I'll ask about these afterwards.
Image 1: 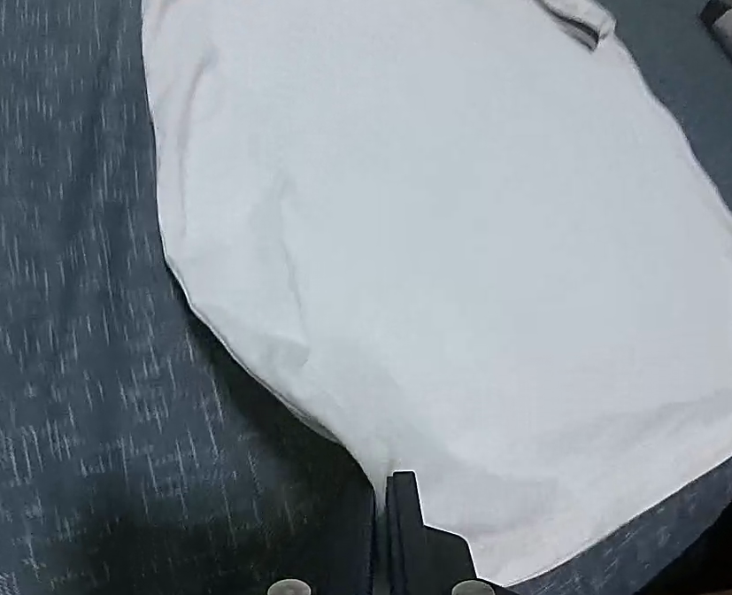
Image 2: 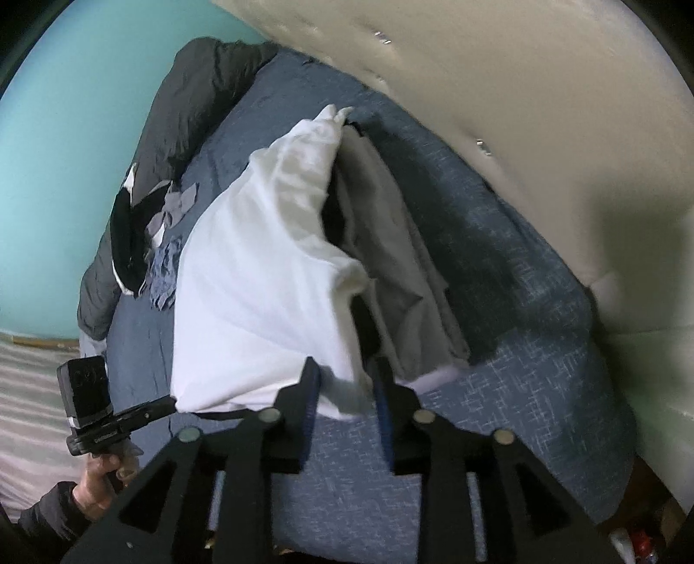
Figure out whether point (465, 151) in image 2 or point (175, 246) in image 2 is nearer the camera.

Pretty sure it's point (465, 151) in image 2.

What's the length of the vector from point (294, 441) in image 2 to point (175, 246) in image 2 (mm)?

806 millimeters

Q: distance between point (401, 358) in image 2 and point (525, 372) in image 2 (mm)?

113 millimeters or so.

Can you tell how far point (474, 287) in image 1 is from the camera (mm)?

Roughly 267 millimeters from the viewpoint.

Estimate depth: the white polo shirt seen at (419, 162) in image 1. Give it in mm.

Maybe 286 millimeters.

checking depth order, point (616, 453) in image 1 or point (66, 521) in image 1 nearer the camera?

Going with point (66, 521) in image 1.

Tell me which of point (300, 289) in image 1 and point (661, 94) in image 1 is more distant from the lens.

Point (661, 94) in image 1 is the more distant one.

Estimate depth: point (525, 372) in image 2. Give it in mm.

177 millimeters or so.

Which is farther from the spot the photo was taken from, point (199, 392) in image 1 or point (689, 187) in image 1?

I'd go with point (689, 187) in image 1.

